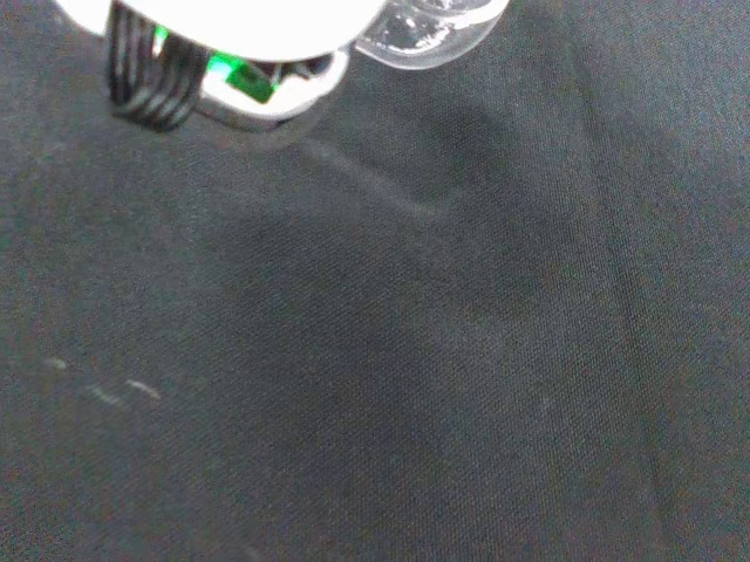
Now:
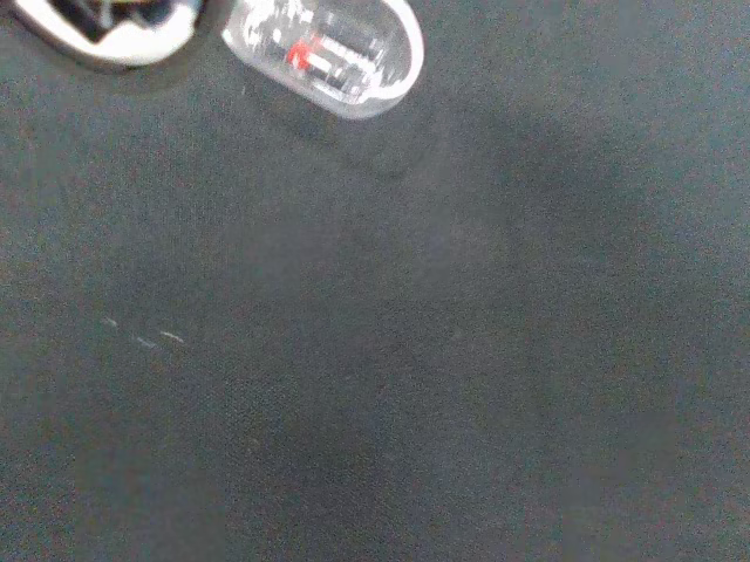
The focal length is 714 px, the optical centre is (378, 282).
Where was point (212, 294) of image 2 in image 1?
[207, 328]
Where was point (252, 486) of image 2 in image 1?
out of view
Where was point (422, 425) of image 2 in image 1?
[499, 532]
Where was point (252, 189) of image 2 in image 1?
[270, 186]
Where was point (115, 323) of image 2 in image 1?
[61, 366]
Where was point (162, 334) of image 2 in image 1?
[129, 384]
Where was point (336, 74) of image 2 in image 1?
moved
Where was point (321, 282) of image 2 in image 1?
[360, 318]
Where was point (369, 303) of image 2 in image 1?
[426, 350]
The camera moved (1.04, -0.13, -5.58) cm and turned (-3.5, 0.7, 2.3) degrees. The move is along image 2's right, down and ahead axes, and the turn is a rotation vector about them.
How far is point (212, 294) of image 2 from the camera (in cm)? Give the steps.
Match in image 1: (207, 328)
Lens distortion: small
Corrected for the turn = (207, 328) rotated by (3.5, -0.7, -2.3) degrees = (199, 291)
Shift in x = 199 - 212 = -13 px
Pixels from centre = 199 - 378 = -179 px
Depth = (focal length · move right - pixels from centre · move ahead) / shift = (714 · 1.04 - (-179) · (-5.58)) / (-13) = (742.56 - 998.82) / (-13) = -256.26 / (-13) = 19.7 cm
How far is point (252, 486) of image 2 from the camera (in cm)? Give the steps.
Match in image 1: out of view, so can't triangulate
Depth by eye ≈ 17.5 cm
